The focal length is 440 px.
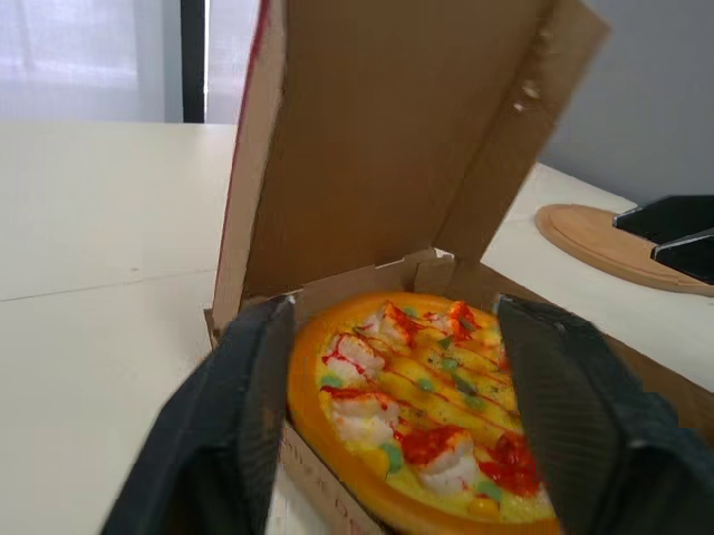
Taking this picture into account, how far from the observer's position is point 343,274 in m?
0.28

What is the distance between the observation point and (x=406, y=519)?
0.517 ft

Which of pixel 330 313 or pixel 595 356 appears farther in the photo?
pixel 330 313

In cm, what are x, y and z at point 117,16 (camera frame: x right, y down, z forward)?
(-40.8, -42.6, 72.8)

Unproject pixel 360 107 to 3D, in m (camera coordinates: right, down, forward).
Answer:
(0.001, -0.074, 0.201)

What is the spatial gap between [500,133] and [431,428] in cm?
18.6

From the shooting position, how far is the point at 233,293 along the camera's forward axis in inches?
8.07

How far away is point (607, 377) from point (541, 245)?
1.477 ft

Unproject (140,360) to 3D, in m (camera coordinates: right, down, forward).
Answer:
(-0.118, 0.050, 0.234)

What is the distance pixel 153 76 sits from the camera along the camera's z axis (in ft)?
2.62

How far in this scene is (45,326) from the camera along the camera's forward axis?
24.6cm

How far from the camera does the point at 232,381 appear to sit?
6.6 cm

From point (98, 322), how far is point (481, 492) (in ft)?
0.74

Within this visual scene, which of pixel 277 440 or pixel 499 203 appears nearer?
pixel 277 440

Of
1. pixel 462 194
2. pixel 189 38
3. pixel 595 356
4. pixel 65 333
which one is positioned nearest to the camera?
pixel 595 356

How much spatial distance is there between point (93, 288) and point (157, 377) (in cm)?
10.0

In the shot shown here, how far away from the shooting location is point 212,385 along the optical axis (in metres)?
0.07

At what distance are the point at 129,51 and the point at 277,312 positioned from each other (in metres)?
0.87

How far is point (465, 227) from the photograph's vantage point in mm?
310

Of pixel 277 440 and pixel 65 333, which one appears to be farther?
pixel 65 333

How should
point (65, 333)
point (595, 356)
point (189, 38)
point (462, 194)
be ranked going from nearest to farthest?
point (595, 356) < point (65, 333) < point (462, 194) < point (189, 38)

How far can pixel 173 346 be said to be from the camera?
0.25 metres

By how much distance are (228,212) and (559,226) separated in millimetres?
443
